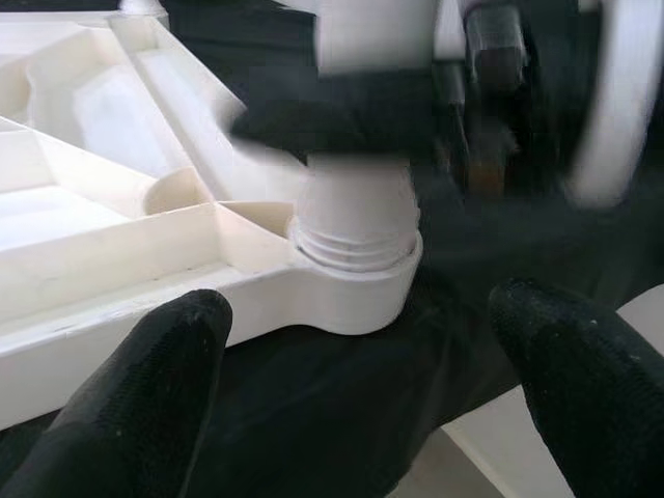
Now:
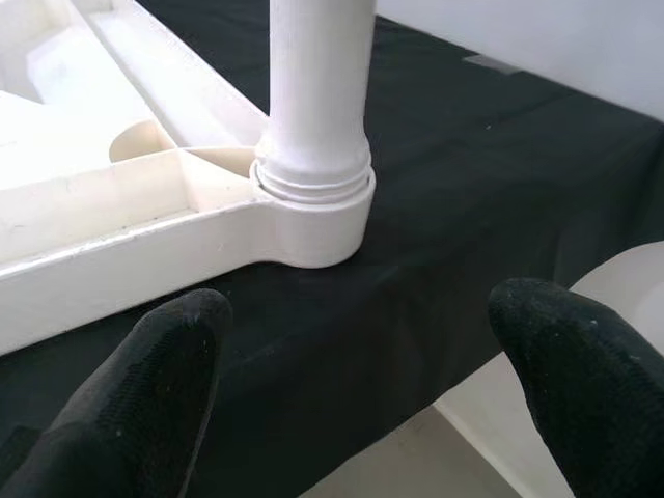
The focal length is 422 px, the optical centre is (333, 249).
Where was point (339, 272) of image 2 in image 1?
[375, 338]
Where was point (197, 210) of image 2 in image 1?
[231, 264]
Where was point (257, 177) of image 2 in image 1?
[296, 238]
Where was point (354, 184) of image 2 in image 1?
[398, 250]
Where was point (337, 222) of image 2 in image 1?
[378, 291]
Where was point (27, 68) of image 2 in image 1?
[73, 107]
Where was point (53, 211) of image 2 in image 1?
[85, 264]
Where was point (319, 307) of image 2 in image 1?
[352, 378]
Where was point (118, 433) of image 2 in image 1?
on the gripper
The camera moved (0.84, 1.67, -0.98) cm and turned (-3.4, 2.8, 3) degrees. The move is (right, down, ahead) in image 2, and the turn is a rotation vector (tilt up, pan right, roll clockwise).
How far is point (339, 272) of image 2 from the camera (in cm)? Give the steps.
Match in image 1: (375, 338)
Lens distortion: small
Corrected for the turn = (375, 338) rotated by (3.4, -2.8, -3) degrees = (358, 310)
Disparity in y = 310 - 272 = 38 px
Pixels from centre = 310 - 249 = 61 px
Depth = (focal length * move down - pixels from centre * move ahead) / disparity = (422 * 1.67 - 61 * (-0.98)) / 38 = (704.74 - (-59.78)) / 38 = 764.52 / 38 = 20.1 cm
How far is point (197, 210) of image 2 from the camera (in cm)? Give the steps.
Match in image 1: (231, 264)
Lens distortion: small
Corrected for the turn = (231, 264) rotated by (3.4, -2.8, -3) degrees = (209, 245)
Disparity in y = 245 - 210 = 35 px
Pixels from centre = 245 - 249 = -4 px
Depth = (focal length * move down - pixels from centre * move ahead) / disparity = (422 * 1.67 - (-4) * (-0.98)) / 35 = (704.74 - 3.92) / 35 = 700.82 / 35 = 20.0 cm
